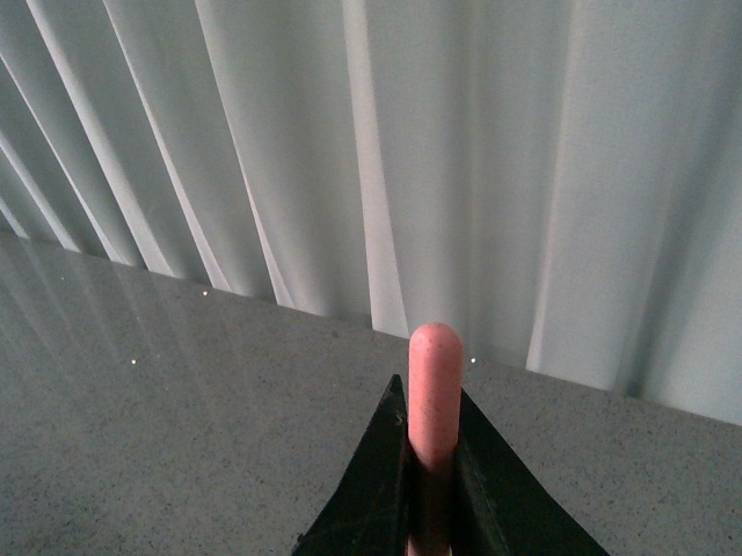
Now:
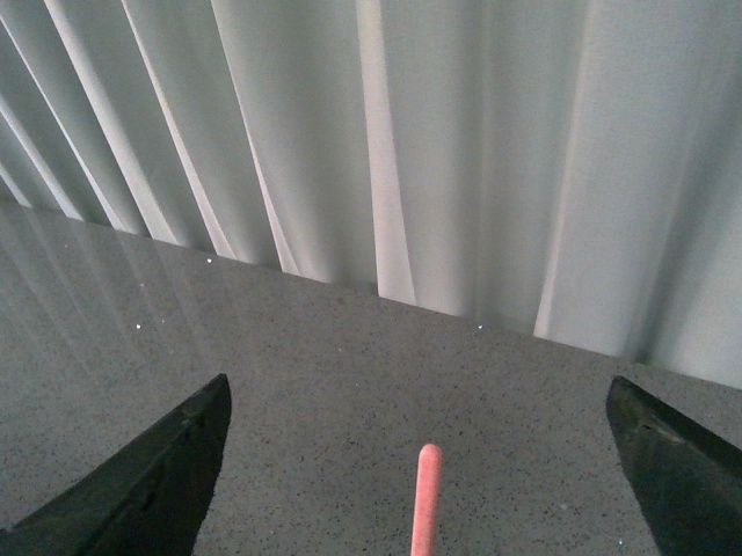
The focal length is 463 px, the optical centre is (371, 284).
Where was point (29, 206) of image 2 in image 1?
[26, 237]
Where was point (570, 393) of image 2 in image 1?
[563, 428]
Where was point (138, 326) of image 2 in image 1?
[133, 361]
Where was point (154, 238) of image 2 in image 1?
[151, 270]
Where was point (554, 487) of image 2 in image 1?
hidden
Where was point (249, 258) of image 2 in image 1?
[245, 291]
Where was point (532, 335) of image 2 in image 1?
[525, 368]
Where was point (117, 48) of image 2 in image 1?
[115, 89]
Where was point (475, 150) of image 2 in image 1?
[464, 188]
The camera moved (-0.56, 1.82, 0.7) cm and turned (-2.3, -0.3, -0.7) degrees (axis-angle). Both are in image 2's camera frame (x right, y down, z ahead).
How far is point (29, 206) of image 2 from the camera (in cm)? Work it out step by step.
In image 1: (26, 237)
Lens distortion: small
Corrected for the turn = (26, 237) rotated by (2.3, 0.3, 0.7) degrees = (29, 214)
Disparity in y = 214 - 206 = 8 px, too small to triangulate
Depth by eye ≈ 105.1 cm
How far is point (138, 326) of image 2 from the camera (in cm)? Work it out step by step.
In image 1: (133, 361)
Lens distortion: small
Corrected for the turn = (133, 361) rotated by (2.3, 0.3, 0.7) degrees = (137, 339)
Disparity in y = 339 - 326 = 13 px
Pixels from centre = 339 - 284 = 55 px
Depth = (focal length × move down - pixels from centre × move ahead) / disparity = (463 × 1.82 - 55 × 0.7) / 13 = (842.66 - 38.5) / 13 = 804.16 / 13 = 61.9 cm
